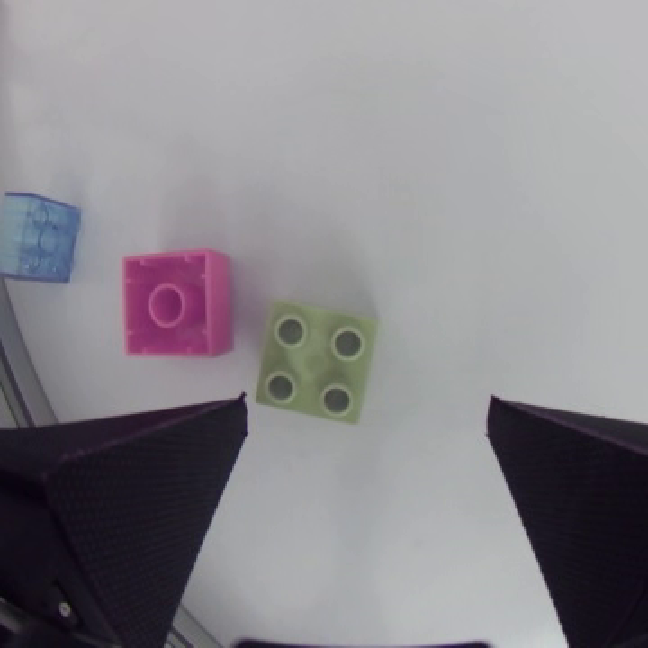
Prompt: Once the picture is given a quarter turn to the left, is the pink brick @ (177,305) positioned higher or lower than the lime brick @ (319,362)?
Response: lower

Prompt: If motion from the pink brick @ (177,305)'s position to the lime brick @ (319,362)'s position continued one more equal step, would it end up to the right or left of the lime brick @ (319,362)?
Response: right

